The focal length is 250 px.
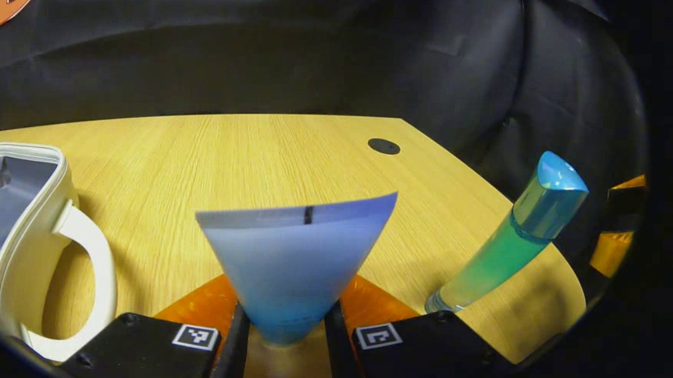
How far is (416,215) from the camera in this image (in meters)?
0.227

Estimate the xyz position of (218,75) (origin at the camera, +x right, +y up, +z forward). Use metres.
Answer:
(-0.184, 0.203, 0.316)

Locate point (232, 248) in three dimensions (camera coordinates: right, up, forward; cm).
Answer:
(-2.8, -2.0, 6.2)

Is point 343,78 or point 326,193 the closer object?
point 326,193

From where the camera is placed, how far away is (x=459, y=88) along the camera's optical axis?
470 millimetres

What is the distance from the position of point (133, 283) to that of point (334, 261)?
148 millimetres

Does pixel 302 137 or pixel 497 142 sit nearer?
pixel 302 137

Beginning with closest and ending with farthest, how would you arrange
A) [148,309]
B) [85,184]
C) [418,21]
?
1. [148,309]
2. [85,184]
3. [418,21]

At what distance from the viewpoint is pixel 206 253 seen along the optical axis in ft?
0.502

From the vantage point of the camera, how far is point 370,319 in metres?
0.090

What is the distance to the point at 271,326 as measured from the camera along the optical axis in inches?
3.78

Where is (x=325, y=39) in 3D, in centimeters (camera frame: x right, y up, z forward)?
(-0.8, 27.6, 33.2)

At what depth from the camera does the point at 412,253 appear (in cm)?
18.6

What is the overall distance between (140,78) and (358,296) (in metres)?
0.440

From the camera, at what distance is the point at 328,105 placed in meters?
0.423

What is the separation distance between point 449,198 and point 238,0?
1.395 feet

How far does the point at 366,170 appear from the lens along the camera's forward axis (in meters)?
0.281

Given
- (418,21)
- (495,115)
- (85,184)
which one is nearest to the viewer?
(85,184)

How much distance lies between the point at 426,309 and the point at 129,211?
25.3cm

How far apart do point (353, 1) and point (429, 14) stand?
6.65 inches

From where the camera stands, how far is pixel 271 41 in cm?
30.5

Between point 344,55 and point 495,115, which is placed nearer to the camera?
point 344,55

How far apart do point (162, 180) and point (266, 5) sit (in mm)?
324
